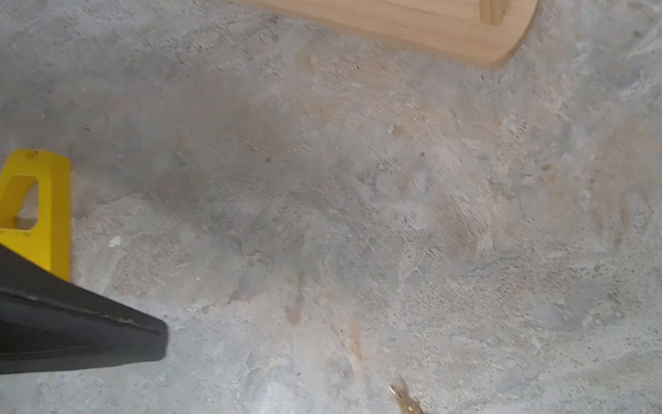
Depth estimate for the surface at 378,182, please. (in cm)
29.9cm.
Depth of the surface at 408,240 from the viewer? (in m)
0.286m.
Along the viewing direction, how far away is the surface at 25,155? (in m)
0.381m.
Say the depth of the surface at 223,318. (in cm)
32.2cm.
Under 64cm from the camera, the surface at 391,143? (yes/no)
Yes.
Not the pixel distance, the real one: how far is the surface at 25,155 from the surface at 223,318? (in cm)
18.6cm.
